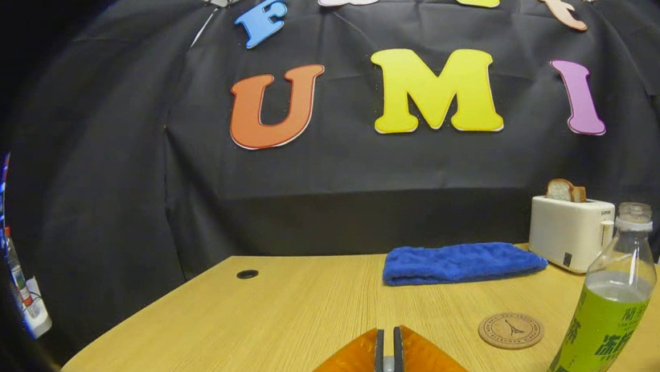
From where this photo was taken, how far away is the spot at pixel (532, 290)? As far as I can tell, the spot at pixel (532, 290) is 28.3 centimetres from the camera.
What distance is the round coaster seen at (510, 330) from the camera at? As far as I can tell, the round coaster seen at (510, 330) is 20.0 centimetres from the camera.
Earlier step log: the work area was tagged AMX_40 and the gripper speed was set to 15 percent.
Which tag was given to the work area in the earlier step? The work area was tagged AMX_40.
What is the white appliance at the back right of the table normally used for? It is normally used for toasting slices of bread.
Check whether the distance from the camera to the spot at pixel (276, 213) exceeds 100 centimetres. No.
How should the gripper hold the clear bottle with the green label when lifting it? Gently around its sides, kept upright
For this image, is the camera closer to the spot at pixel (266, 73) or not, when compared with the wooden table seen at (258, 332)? No.
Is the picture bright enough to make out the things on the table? Yes, it's well lit
